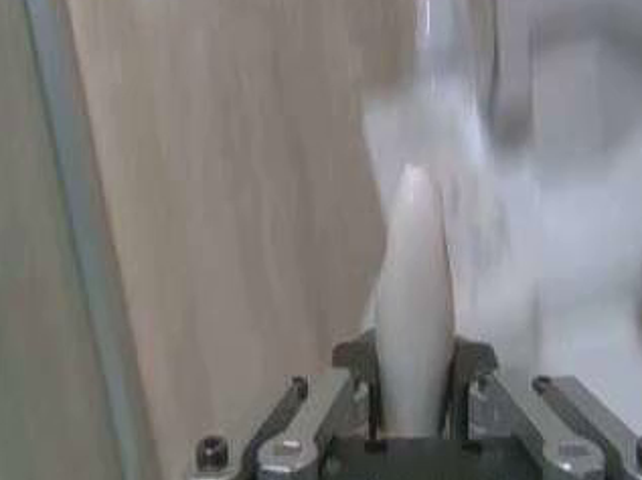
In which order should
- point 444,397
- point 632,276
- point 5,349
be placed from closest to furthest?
point 444,397 < point 632,276 < point 5,349

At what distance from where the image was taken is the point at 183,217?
2.557ft

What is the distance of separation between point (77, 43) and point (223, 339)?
0.30 m

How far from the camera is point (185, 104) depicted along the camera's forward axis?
76.3 centimetres

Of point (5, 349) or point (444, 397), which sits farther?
point (5, 349)

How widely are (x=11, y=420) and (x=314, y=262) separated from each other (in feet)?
1.11

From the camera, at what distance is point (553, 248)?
0.39m

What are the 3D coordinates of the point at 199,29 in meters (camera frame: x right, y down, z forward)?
(-0.137, -0.179, 0.751)

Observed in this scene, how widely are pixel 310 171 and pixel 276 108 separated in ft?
0.22

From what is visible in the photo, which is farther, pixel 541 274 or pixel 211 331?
pixel 211 331

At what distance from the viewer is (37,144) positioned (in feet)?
2.46

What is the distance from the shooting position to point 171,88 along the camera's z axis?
0.76 m

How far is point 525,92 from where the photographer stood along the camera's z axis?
418mm

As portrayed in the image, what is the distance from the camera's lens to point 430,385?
0.559 ft

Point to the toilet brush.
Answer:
[414,292]

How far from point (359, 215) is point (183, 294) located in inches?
8.42

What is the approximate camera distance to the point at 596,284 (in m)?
0.38

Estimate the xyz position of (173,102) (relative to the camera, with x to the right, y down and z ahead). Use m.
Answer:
(-0.167, -0.118, 0.762)
